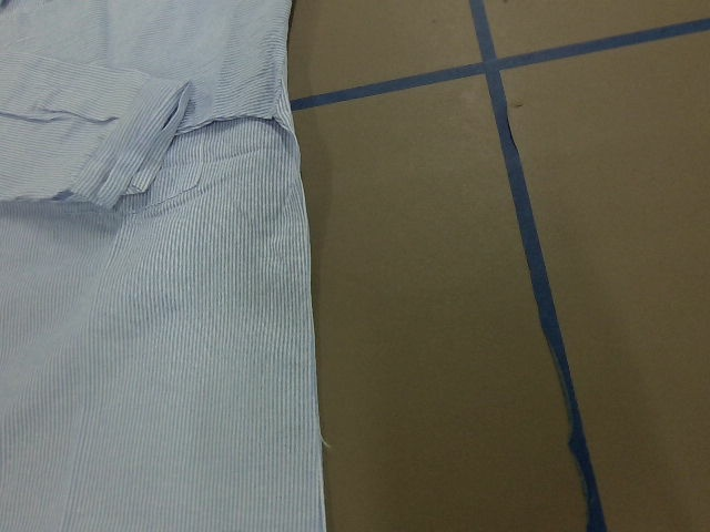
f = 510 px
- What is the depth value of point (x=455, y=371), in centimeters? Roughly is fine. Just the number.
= 30
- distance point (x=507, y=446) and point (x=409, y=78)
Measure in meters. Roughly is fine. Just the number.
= 0.26
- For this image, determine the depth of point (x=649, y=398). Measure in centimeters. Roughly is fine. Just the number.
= 27
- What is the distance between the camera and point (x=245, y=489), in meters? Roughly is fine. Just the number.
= 0.29
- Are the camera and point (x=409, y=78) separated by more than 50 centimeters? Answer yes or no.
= No
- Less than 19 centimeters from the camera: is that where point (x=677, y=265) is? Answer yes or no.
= No
